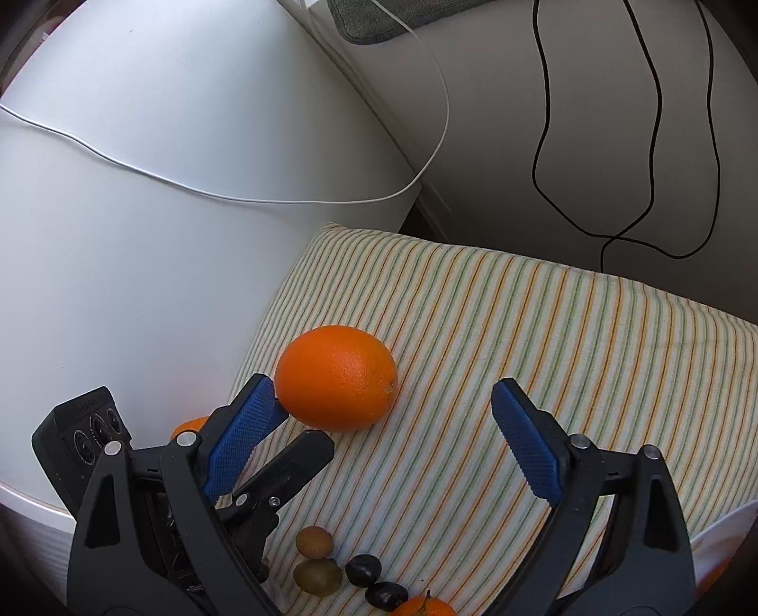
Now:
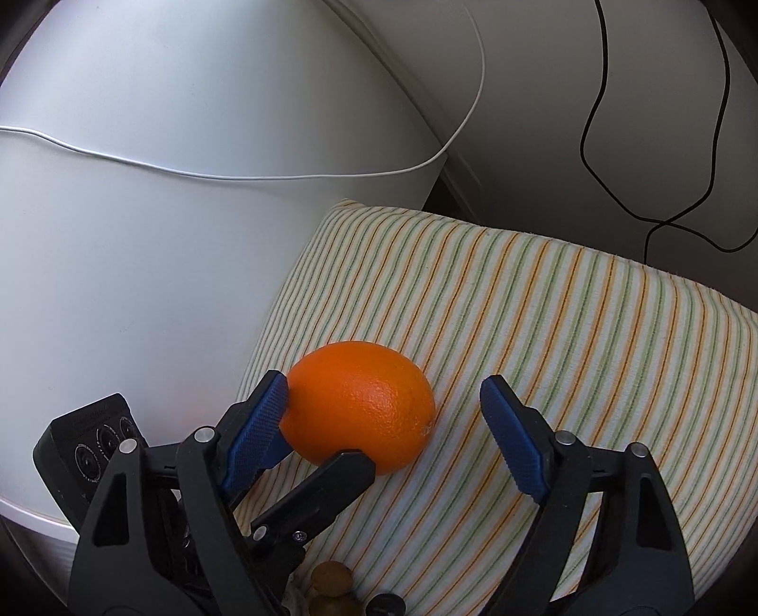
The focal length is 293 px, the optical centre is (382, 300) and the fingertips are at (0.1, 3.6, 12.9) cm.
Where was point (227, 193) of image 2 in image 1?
[230, 211]
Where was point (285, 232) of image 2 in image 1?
[279, 249]
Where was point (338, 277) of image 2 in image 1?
[324, 287]
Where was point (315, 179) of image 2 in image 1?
[305, 205]
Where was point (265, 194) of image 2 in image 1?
[262, 215]
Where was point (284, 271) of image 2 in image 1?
[277, 281]
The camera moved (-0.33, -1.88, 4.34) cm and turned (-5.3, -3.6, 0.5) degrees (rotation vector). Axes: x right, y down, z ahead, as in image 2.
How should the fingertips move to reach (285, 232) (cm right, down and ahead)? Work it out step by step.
Match in image 1: (279, 249)
Lens distortion: too large to triangulate
Depth ≈ 22.9 cm
Right of the camera ≈ -8.0 cm
Down from the camera ≈ -5.6 cm
Offset = (right, down, depth) - fingertips = (-8.0, -5.6, 22.9) - (0.1, 3.6, 12.9) = (-8.1, -9.2, 10.0) cm
If I closed now, would that point be between the fingertips? no
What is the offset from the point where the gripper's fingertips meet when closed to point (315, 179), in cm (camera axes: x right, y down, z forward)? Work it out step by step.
Match in image 1: (305, 205)
Lens distortion: small
Corrected for the turn = (305, 205) rotated by (5.3, 3.6, -0.5) degrees = (321, 176)
Shift in x = 321 - 315 = 6 px, too small to triangulate
Depth ≈ 23.0 cm
Right of the camera ≈ -5.7 cm
Down from the camera ≈ -10.3 cm
Offset = (right, down, depth) - fingertips = (-5.7, -10.3, 23.0) - (0.1, 3.6, 12.9) = (-5.8, -13.9, 10.1) cm
If I closed now, would that point be between the fingertips? no
